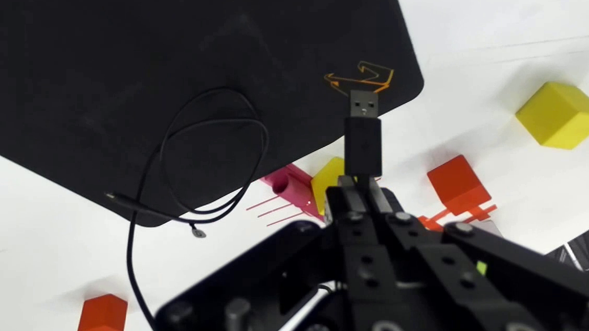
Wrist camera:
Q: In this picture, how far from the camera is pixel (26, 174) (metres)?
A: Approximately 0.382 m.
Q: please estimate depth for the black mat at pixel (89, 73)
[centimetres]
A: It's about 30.3 cm away.
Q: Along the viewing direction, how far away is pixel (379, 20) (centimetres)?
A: About 31.2 cm.
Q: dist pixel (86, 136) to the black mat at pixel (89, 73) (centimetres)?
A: It's about 7.3 cm.
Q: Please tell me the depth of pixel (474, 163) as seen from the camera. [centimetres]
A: It's roughly 50.3 cm from the lens.
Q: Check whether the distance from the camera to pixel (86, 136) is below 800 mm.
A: Yes
